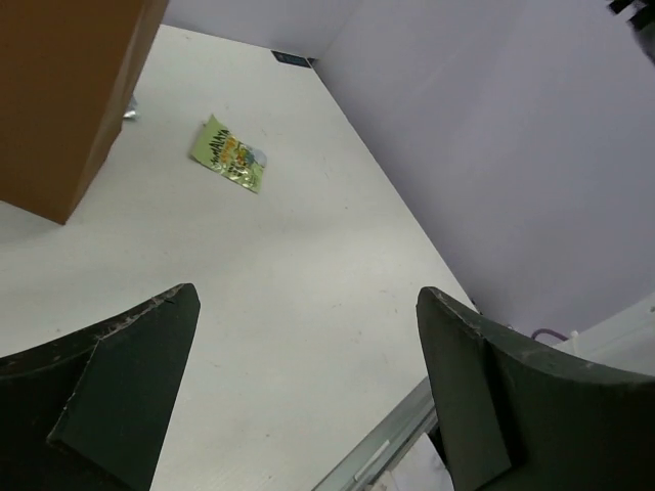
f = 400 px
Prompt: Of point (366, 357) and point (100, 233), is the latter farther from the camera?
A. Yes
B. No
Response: B.

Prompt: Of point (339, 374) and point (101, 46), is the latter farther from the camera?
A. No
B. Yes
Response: A.

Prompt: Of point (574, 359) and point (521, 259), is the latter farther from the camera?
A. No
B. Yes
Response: B.

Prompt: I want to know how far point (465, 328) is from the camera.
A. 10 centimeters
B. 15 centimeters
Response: A.

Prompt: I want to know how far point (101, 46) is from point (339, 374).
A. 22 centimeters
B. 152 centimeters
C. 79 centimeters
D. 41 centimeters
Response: D.

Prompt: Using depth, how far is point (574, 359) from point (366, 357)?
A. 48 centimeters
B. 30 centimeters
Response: A.

